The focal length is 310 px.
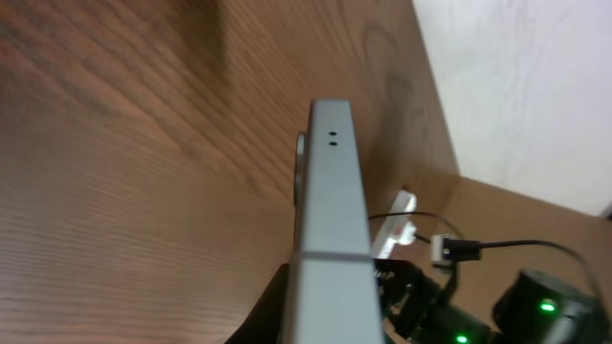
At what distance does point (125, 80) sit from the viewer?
0.214 metres

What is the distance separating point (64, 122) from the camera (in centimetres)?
19.6

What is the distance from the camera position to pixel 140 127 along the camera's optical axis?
23.2 centimetres

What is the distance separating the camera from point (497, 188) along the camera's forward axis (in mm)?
1001

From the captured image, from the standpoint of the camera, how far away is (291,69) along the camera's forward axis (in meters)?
0.326

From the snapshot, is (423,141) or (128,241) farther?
(423,141)

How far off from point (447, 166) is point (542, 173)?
0.747ft

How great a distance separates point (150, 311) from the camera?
29.4 centimetres

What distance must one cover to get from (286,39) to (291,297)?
0.958 ft

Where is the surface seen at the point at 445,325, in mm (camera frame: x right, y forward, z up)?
(136, 306, -152)

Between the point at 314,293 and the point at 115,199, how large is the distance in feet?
0.753

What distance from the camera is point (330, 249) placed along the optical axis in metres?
0.068

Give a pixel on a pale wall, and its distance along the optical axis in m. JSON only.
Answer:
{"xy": [535, 86], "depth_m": 0.507}

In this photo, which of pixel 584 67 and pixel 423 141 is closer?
pixel 584 67

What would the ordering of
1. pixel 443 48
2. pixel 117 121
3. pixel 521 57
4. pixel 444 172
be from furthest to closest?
pixel 444 172, pixel 443 48, pixel 521 57, pixel 117 121

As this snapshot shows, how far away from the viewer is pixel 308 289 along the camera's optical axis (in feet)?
0.201

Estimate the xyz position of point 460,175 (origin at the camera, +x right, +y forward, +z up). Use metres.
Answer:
(0.524, 1.067, -0.010)

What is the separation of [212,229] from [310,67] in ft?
0.670
